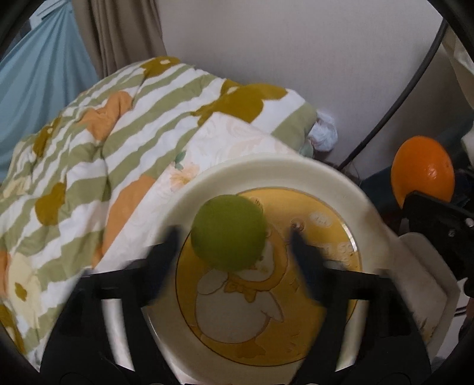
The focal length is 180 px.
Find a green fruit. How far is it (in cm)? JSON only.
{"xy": [228, 232], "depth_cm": 10.2}
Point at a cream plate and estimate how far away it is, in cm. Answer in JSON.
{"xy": [261, 166], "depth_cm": 14.9}
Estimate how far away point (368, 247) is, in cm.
12.5
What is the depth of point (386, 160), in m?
0.515
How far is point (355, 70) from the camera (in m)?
0.391
